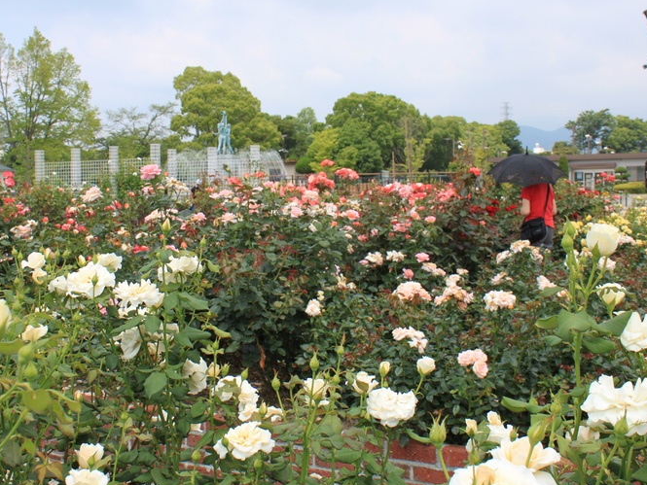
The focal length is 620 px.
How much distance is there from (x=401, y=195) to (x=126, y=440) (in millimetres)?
4311

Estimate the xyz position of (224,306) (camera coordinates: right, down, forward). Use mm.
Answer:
(-514, 332, 3203)

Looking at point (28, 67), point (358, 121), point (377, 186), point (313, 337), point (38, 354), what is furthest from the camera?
point (358, 121)

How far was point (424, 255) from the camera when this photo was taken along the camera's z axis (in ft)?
13.3

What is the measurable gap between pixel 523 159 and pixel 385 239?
1881 mm

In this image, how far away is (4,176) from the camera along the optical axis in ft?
18.0

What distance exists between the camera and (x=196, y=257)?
1522 millimetres

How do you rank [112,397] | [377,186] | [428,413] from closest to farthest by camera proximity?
[112,397] < [428,413] < [377,186]

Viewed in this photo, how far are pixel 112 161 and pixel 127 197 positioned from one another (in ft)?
79.3

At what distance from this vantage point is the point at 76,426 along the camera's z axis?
4.78ft

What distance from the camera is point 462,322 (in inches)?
131

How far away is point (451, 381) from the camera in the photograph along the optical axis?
2466mm

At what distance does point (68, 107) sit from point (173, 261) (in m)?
39.3

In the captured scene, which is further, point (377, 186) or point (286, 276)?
point (377, 186)

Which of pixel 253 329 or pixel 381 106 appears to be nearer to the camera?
pixel 253 329

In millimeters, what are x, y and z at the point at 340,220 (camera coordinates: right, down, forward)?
(114, -155, 4266)

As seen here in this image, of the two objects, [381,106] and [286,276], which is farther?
[381,106]

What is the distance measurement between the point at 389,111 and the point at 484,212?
52.9 metres

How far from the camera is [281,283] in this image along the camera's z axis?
3.39 metres

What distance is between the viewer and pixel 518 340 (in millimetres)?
2724

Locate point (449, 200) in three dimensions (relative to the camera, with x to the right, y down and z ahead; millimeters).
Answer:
(1103, -366, 5418)

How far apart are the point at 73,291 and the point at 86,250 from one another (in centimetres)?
313

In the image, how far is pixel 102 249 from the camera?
4.15 metres
